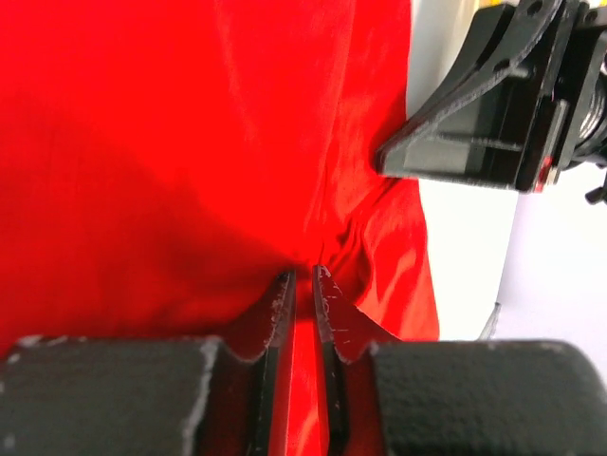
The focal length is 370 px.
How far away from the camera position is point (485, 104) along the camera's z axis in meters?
0.198

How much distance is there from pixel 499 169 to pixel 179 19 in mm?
180

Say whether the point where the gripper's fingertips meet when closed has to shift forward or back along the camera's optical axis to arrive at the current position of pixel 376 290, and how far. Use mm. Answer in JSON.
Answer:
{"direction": "forward", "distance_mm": 53}

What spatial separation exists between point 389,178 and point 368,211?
0.090 ft

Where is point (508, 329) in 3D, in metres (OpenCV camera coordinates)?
(0.465, 0.242, 0.842)

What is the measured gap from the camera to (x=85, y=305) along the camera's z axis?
104mm

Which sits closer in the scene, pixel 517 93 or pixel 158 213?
pixel 158 213

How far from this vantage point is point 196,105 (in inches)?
4.53

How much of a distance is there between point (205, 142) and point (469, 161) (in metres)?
0.150

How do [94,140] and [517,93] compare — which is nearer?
[94,140]

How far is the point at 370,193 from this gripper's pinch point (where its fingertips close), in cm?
7.4

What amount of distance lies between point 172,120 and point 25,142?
0.123 ft

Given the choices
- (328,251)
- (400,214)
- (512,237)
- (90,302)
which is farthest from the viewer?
(512,237)

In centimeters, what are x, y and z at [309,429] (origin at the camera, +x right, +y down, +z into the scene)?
(0.1, 10.0, 17.8)

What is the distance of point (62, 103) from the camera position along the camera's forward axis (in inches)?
3.58

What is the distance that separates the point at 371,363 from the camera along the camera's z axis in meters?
0.036

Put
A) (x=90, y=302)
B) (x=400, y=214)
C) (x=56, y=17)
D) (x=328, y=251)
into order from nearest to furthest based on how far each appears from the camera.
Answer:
1. (x=56, y=17)
2. (x=90, y=302)
3. (x=328, y=251)
4. (x=400, y=214)

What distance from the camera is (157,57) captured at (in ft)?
0.337

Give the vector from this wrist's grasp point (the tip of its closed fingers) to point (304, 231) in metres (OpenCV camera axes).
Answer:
(0.001, -0.015, 0.010)

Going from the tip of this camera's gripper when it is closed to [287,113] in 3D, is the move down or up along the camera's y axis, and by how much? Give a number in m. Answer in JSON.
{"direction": "up", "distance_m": 0.060}

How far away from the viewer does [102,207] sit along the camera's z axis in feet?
0.336

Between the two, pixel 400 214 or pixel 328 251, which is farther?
pixel 400 214

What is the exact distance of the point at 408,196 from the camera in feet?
0.756

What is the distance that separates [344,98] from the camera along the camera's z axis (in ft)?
0.575

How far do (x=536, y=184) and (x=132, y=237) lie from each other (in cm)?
20.3

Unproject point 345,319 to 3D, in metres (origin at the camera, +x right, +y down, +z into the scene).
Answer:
(0.010, 0.023, 0.091)

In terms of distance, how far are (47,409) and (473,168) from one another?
0.216 meters
